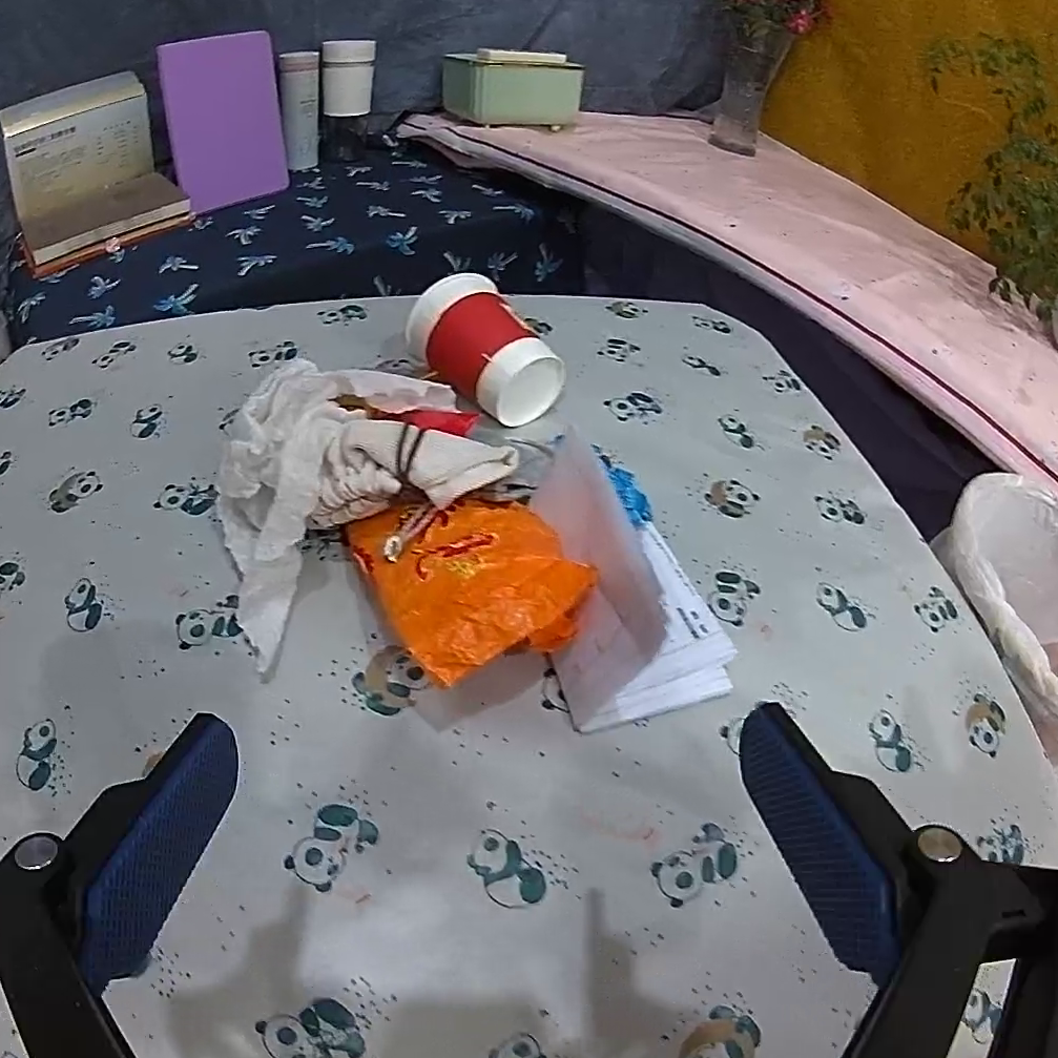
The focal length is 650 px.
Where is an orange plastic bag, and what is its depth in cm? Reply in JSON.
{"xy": [481, 585], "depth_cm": 23.7}
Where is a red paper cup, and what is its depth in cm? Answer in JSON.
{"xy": [481, 347], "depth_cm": 36.0}
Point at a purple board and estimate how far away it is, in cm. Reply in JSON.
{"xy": [225, 119], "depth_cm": 66.1}
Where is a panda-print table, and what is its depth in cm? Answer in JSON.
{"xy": [82, 685], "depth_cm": 24.3}
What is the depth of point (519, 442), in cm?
37.5
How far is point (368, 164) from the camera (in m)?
0.882
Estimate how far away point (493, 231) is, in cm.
75.3
